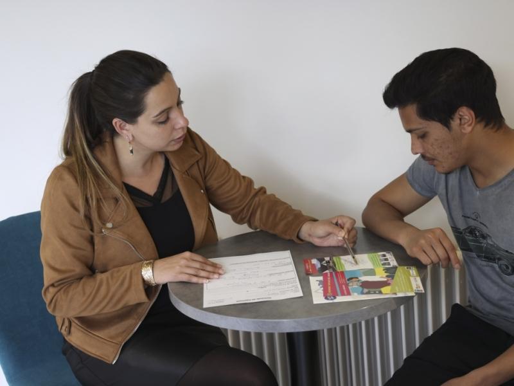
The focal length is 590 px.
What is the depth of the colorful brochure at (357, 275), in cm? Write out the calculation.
Edges: (309, 281), (418, 272)
Real span ≈ 28.5 cm
Span in the image = √((418 - 309)² + (281 - 272)²) = 109 px
Distance from the camera = focal length × real span / span in the image = 590 × 28.5 / 109 = 154.3 cm
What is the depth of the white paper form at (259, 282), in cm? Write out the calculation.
Edges: (203, 284), (296, 273)
Real span ≈ 25.3 cm
Span in the image = √((296 - 203)² + (284 - 273)²) = 94 px
Distance from the camera = focal length × real span / span in the image = 590 × 25.3 / 94 = 158.8 cm
